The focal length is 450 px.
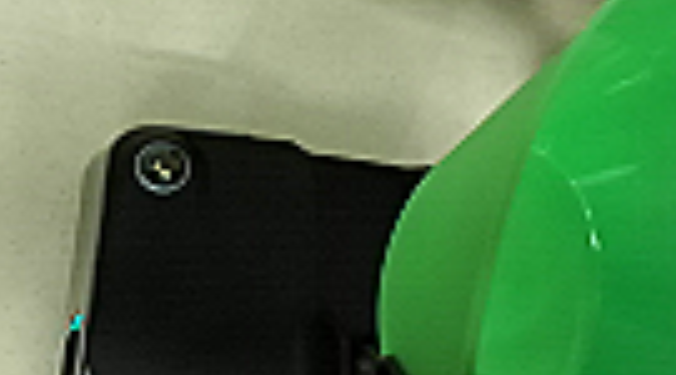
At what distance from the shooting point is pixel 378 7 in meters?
0.935

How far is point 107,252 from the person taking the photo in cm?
41.8

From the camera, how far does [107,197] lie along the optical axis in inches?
17.07

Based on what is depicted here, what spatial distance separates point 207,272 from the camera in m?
0.450

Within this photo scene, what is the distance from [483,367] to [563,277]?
1.96 inches

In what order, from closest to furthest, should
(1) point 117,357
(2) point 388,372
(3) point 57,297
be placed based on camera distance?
1. (2) point 388,372
2. (1) point 117,357
3. (3) point 57,297

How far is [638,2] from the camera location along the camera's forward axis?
13.5 cm

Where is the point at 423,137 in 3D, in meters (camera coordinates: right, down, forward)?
(0.169, -0.100, 0.909)

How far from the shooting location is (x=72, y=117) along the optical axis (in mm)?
722

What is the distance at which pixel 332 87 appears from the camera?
88.0 centimetres

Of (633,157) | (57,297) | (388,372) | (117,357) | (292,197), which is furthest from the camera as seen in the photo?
(57,297)

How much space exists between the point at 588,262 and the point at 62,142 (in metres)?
0.754

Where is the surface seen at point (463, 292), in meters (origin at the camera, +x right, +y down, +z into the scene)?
(0.032, 0.027, 0.117)

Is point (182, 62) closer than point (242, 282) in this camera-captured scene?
No

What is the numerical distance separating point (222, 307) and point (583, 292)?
13.37 inches

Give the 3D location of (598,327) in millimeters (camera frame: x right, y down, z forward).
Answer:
(106, 57, 188)

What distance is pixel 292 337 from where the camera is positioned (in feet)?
1.489

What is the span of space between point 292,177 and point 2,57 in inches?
21.19

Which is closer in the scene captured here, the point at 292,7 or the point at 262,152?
the point at 262,152

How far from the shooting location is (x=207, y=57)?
79.6cm

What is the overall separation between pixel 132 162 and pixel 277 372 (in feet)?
0.826

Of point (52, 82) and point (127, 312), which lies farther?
point (52, 82)

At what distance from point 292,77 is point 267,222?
439 millimetres
